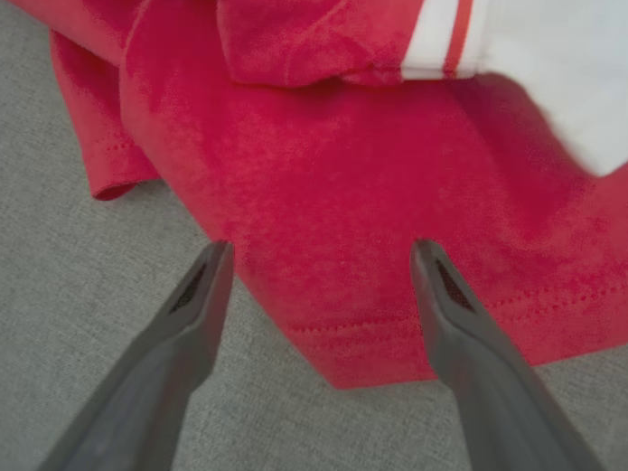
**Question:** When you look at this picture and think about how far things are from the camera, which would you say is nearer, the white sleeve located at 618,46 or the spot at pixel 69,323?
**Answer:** white sleeve located at 618,46

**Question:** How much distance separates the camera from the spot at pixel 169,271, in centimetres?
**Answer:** 14.4

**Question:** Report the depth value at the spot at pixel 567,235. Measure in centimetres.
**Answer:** 10.8

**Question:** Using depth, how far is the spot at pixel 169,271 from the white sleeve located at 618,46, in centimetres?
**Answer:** 15.8

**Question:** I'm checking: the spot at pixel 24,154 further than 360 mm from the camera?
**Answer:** no

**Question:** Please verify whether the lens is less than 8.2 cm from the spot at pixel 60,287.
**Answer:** no

